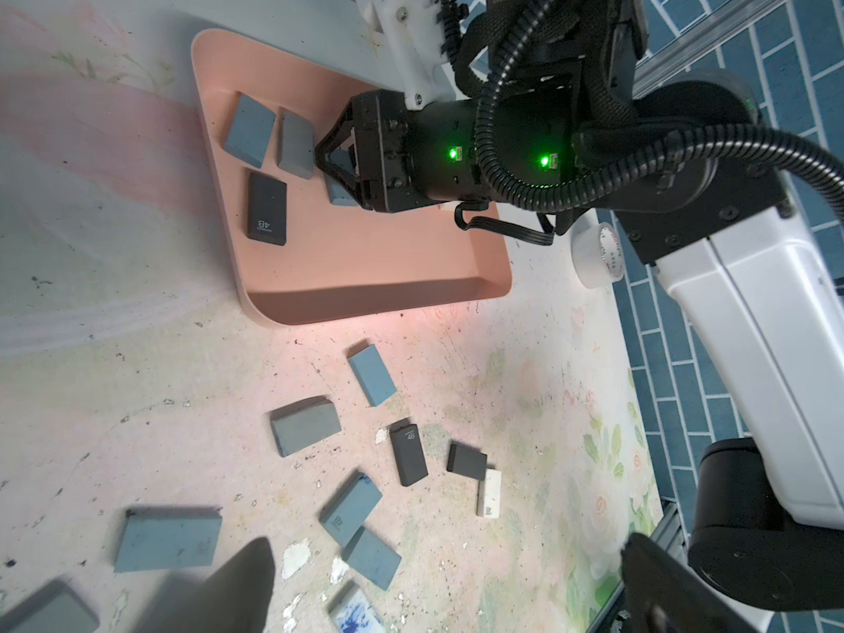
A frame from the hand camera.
I need the approach-axis distance from the fingertips to the grey eraser at (303, 427). Report lengths in inches. Format: JSON
=> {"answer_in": 5.4}
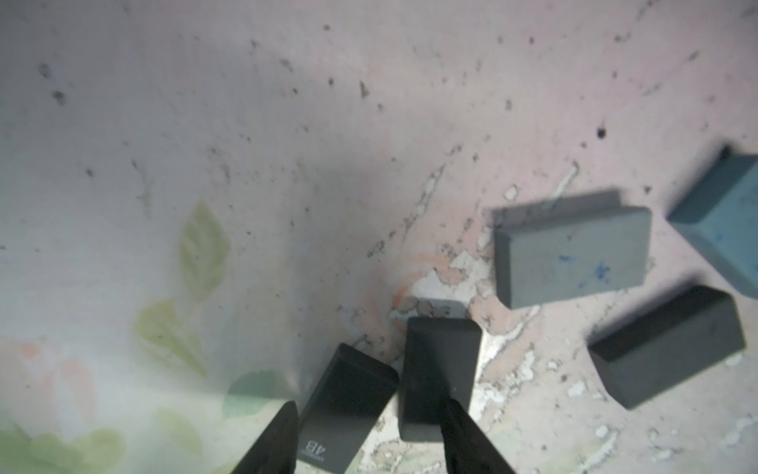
I need the approach-axis distance from the fingertips to the grey-blue eraser at (577, 255). Report lengths in inches. Format: JSON
=> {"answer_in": 0.4}
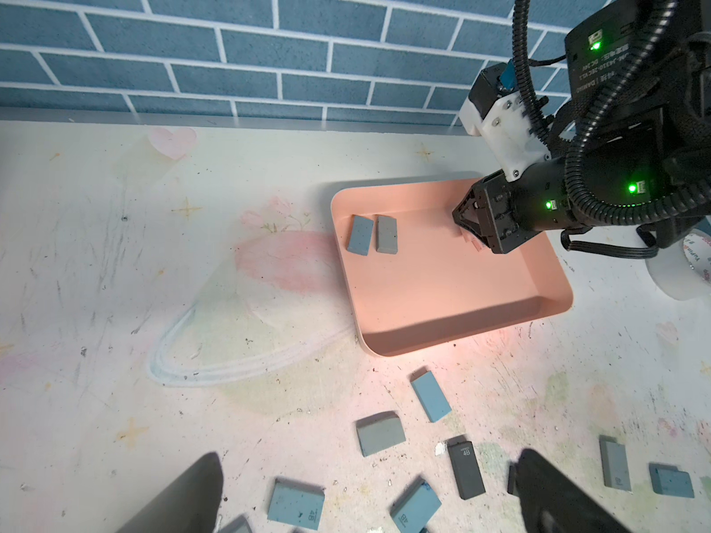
I need the approach-axis distance from the fingertips to the blue eraser at (433, 400). Report lengths in inches. Format: JSON
=> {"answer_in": 6.6}
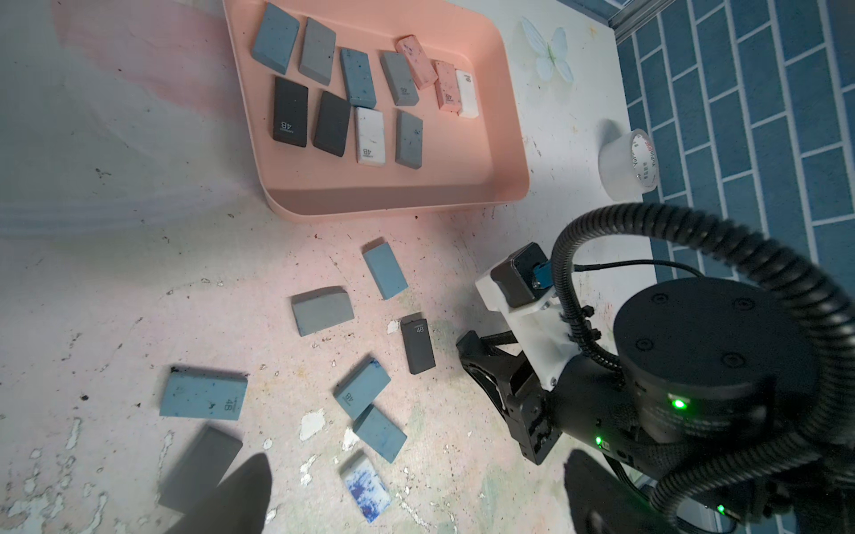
I need the approach-axis distance from the fingertips to the black eraser at (289, 93). Report lengths in inches. Format: JSON
=> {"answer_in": 8.5}
